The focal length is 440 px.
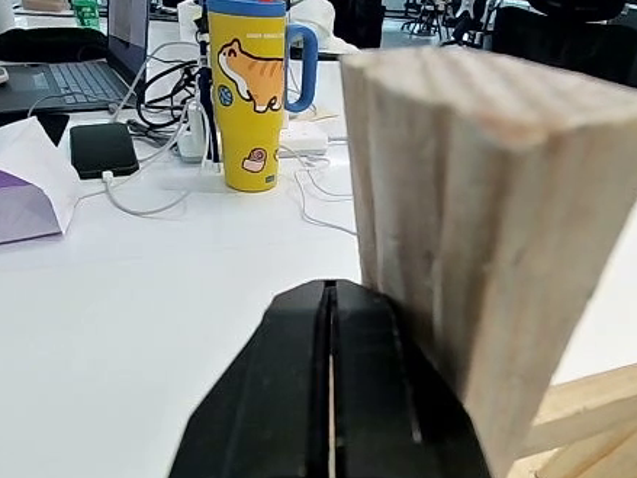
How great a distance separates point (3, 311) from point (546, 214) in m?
0.41

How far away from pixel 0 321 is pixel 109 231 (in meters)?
0.14

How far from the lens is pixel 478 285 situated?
0.06m

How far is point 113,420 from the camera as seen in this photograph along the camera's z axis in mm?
273

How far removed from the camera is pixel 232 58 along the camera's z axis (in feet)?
1.60

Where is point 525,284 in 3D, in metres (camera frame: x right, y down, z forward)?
(0.030, 0.007, 0.063)

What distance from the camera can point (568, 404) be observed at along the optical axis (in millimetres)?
121

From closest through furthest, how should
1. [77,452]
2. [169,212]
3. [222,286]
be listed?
[77,452], [222,286], [169,212]

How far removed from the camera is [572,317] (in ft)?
0.23

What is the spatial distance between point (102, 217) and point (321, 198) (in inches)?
10.02

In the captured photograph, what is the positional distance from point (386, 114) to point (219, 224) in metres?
0.44

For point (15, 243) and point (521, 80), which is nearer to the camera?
point (521, 80)

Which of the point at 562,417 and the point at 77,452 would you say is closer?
the point at 562,417

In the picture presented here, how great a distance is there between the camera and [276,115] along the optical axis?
0.54 m

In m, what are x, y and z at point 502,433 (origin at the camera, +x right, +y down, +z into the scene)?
(0.037, 0.039, 0.085)

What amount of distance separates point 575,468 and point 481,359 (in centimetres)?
18.8

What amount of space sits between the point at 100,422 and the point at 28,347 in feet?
0.32

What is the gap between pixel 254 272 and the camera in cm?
41.7

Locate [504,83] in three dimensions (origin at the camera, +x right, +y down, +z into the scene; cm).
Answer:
(2.7, -2.2, 6.4)

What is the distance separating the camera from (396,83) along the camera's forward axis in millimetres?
66

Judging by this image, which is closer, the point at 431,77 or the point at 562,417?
the point at 431,77

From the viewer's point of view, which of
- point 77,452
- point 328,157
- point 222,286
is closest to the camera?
point 77,452

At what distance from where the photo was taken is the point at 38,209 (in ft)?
1.42
